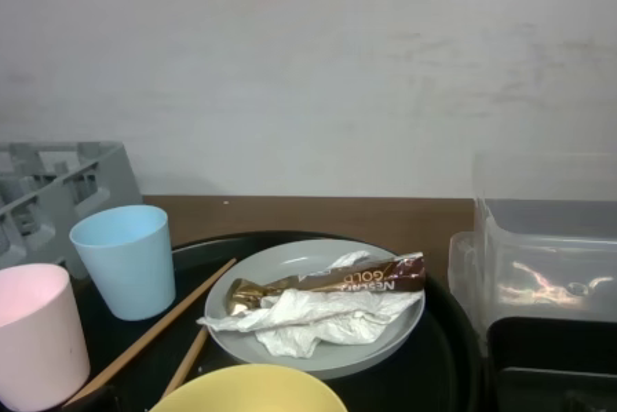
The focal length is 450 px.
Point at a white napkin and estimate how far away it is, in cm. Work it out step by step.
Pixel: (305, 317)
Edge pixels: (198, 321), (386, 325)
Size in the image = sqrt((386 - 198)^2 + (325 - 321)^2) = 188 px
Physical size ≈ 15.3 cm
Depth = focal length * physical size / size in the image = 450 * 15.3 / 188 = 36.6 cm
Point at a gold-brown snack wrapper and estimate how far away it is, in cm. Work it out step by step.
Pixel: (393, 274)
Edge pixels: (226, 299), (424, 271)
Size in the image = sqrt((424 - 226)^2 + (299 - 271)^2) = 200 px
Physical size ≈ 17.0 cm
Depth = focal length * physical size / size in the image = 450 * 17.0 / 200 = 38.2 cm
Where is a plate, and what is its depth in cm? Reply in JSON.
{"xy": [302, 256], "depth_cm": 45.7}
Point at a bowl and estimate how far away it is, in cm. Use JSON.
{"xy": [240, 394], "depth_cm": 27.9}
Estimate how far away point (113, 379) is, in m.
0.339
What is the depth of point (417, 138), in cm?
58.7
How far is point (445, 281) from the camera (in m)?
0.440
